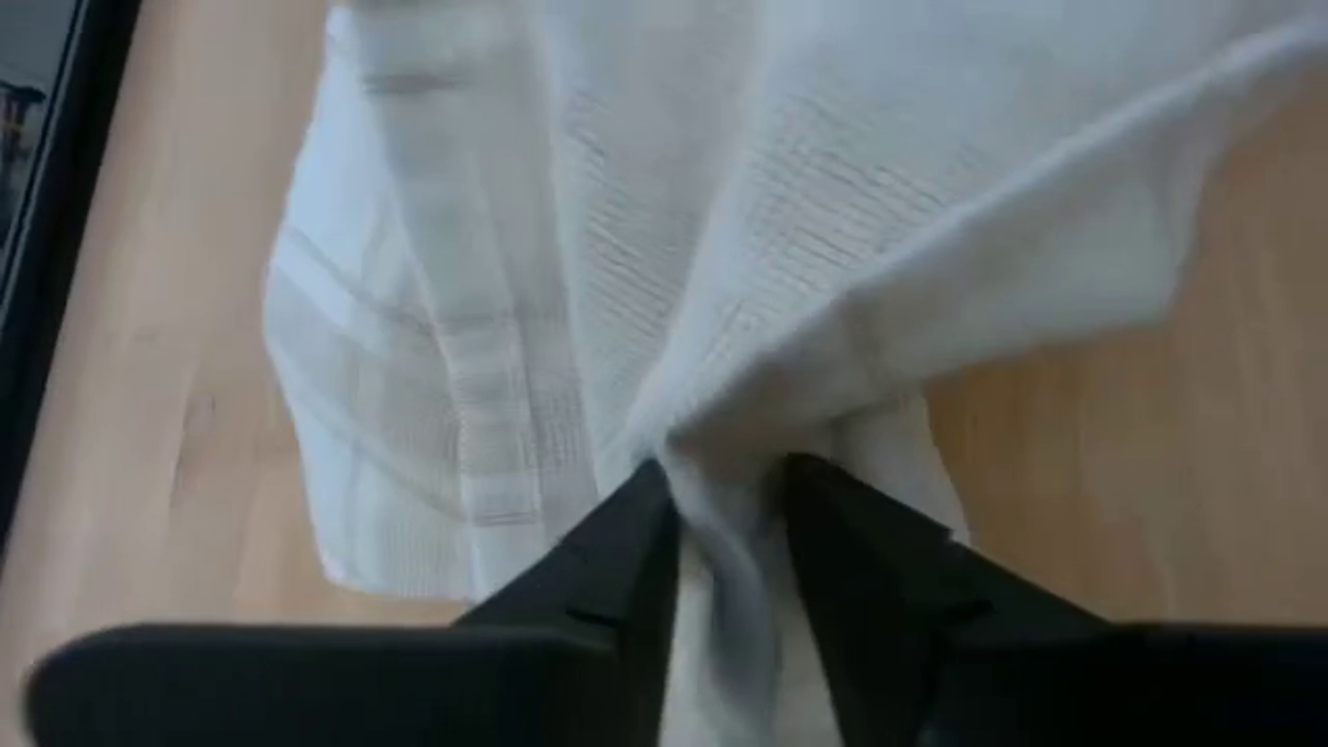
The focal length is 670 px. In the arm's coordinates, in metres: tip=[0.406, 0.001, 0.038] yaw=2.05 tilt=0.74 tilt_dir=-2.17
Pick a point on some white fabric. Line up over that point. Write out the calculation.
White fabric: pixel (675, 218)
Spot straight below the gripper: (731, 498)
Offset right in the image ~ -0.005 m
Offset up in the image ~ 0.047 m
Image right, in the arm's axes = (cos(yaw), sin(yaw)) = (cos(2.05), sin(2.05)) = (-0.461, 0.887)
Image up, in the arm's axes = (-sin(yaw), cos(yaw)) = (-0.887, -0.461)
Move = offset right * image right + offset up * image up = -0.005 * (-0.461, 0.887) + 0.047 * (-0.887, -0.461) = (-0.039, -0.026) m
Goal = tip + move = (0.406, 0.001) + (-0.039, -0.026) = (0.367, -0.025) m
Distance to move = sqrt((-0.039)**2 + (-0.026)**2) = 0.047 m
Already lined up (within 0.02 m)? 0.047 >= 0.02, so no
